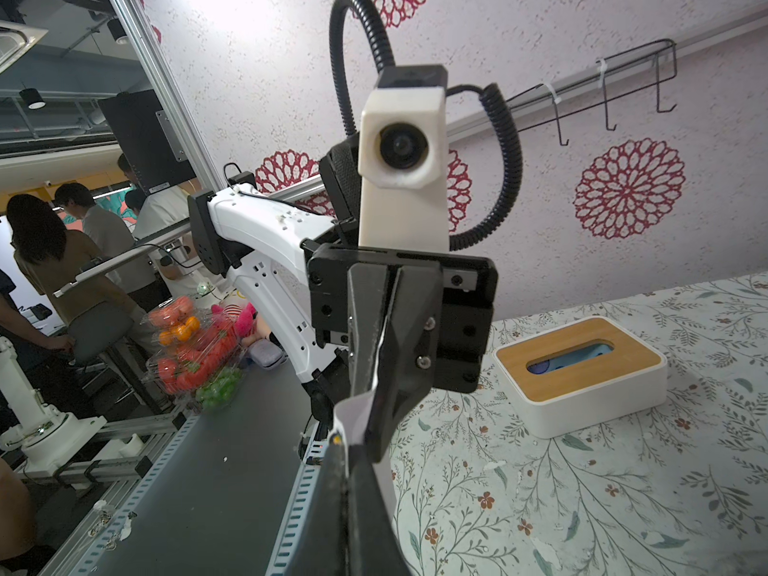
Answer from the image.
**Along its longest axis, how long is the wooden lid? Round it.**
0.17 metres

